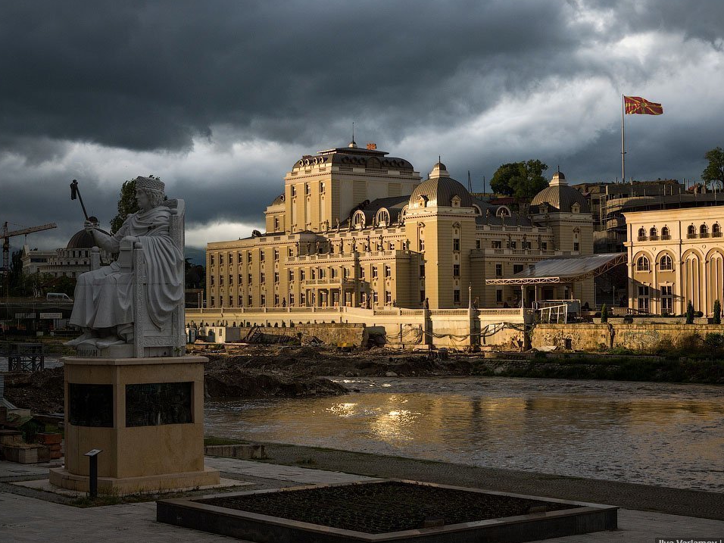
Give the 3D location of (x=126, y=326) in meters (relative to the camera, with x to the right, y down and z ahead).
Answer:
(-4.41, 1.03, 19.23)

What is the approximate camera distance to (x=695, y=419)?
140 feet

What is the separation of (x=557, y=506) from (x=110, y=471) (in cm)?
799

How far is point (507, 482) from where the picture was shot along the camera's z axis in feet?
72.5

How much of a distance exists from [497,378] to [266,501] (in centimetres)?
5482

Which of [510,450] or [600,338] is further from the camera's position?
[600,338]

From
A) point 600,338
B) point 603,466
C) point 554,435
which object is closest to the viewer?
point 603,466

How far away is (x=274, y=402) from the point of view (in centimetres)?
5397

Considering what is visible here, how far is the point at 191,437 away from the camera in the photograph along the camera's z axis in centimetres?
1930

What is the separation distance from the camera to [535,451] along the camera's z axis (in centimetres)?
3283

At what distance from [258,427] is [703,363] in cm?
3378

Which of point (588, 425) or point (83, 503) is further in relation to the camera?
point (588, 425)

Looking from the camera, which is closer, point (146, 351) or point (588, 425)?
point (146, 351)

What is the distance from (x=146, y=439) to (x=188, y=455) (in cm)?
93

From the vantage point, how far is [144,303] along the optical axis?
63.5 ft

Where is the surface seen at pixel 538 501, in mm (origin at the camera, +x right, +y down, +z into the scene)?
(2793, 3637, 16258)

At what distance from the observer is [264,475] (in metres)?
21.4

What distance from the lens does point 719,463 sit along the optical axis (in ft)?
97.3

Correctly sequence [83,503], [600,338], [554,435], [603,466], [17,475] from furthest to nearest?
[600,338]
[554,435]
[603,466]
[17,475]
[83,503]

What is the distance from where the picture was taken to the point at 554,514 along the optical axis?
15.0 metres

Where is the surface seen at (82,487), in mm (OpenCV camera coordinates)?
(-5062, 3905, 18583)

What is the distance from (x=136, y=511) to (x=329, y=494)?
3.17 m

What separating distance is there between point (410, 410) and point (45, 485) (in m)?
30.7
